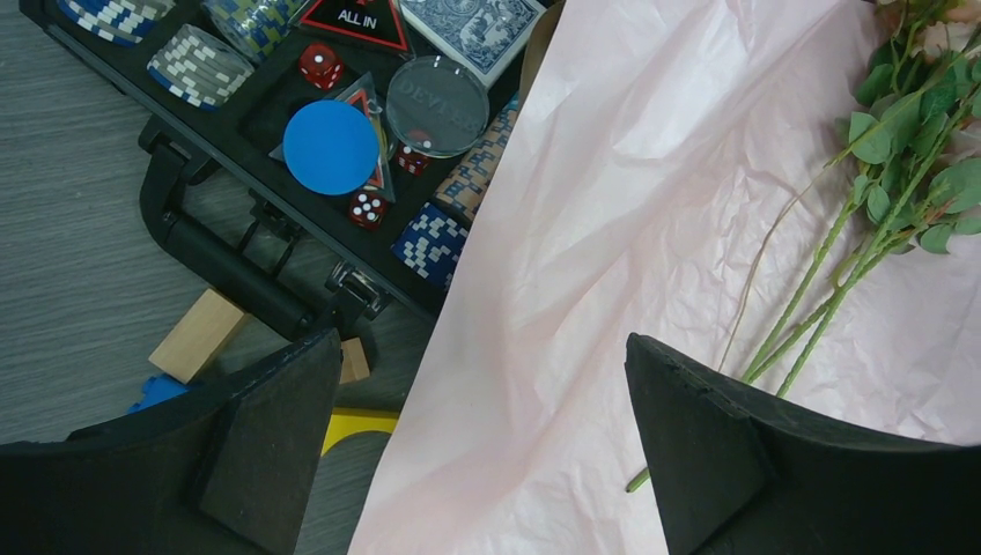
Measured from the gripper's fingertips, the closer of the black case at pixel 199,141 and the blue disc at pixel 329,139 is the blue disc.
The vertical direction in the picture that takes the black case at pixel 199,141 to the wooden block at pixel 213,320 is down.
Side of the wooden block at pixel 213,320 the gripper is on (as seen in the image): right
